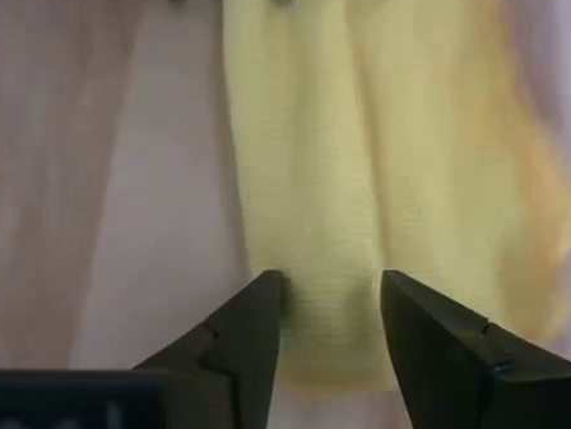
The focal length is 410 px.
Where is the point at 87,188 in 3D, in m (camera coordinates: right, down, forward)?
(-0.058, -0.008, 0.121)

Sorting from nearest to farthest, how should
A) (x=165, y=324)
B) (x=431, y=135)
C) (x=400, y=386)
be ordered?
(x=400, y=386)
(x=165, y=324)
(x=431, y=135)

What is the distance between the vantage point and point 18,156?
0.119m

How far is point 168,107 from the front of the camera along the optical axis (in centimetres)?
13.1

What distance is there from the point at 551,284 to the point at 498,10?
115mm

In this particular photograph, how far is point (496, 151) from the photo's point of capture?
154mm

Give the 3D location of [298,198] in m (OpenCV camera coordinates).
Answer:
(0.004, -0.005, 0.126)

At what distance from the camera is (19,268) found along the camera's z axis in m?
0.113

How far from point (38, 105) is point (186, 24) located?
0.053 m

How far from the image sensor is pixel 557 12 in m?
0.182

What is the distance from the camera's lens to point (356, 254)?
4.80 inches

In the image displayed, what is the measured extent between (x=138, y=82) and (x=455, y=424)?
125 mm

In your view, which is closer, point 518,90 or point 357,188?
point 357,188

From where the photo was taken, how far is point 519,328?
142 millimetres

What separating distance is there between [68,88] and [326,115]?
8.0 centimetres

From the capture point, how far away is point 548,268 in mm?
150

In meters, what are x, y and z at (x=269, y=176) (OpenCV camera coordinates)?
(-0.005, -0.012, 0.128)

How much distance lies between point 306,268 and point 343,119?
1.90 inches

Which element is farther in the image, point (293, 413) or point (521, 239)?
point (521, 239)

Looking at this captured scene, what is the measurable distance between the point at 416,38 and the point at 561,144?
77 millimetres

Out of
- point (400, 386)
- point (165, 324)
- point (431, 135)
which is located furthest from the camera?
point (431, 135)

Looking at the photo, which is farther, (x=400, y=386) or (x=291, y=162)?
(x=291, y=162)

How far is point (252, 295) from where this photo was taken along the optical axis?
0.282 feet
